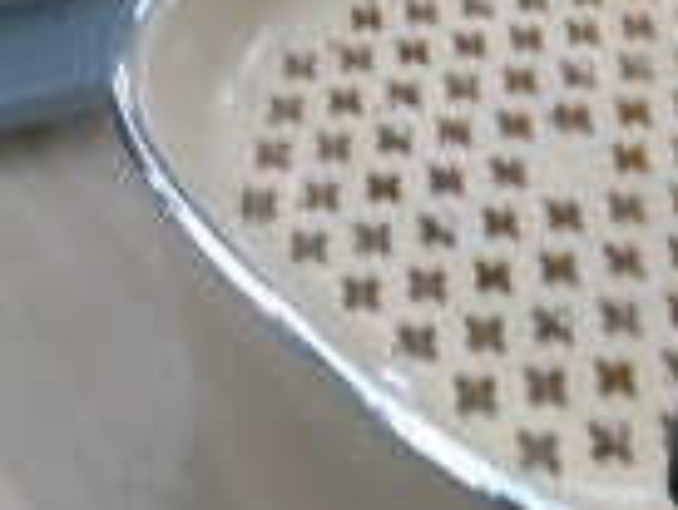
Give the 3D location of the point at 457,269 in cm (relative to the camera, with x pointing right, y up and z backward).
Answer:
(1.9, -0.3, -18.7)

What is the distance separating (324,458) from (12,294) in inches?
5.99

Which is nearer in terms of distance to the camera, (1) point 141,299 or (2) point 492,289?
(2) point 492,289

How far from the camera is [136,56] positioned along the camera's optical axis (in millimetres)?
176

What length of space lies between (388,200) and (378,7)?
4.8cm

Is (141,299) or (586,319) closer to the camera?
(586,319)

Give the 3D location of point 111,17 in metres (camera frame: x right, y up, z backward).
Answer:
(-0.068, 0.071, -0.315)

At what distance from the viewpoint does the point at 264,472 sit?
0.211 meters

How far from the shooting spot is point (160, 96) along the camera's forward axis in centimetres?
18.2

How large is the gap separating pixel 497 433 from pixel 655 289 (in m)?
0.039

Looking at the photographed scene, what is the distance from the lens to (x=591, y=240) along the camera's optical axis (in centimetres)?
19.3

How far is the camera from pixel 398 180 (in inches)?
7.77

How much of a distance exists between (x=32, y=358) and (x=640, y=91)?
167mm

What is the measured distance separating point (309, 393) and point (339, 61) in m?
0.080

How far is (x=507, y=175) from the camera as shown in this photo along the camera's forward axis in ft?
0.654

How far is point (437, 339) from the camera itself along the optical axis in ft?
0.591

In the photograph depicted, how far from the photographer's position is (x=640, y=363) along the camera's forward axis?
0.591ft

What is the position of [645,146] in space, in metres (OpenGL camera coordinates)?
(0.054, 0.020, -0.205)

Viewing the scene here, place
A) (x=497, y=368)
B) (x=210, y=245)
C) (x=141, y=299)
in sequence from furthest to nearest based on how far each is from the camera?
(x=141, y=299) → (x=497, y=368) → (x=210, y=245)

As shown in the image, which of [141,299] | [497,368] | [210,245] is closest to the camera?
[210,245]

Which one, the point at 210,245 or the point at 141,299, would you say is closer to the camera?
the point at 210,245

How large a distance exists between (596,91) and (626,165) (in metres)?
0.018

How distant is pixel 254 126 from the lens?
20.2 cm
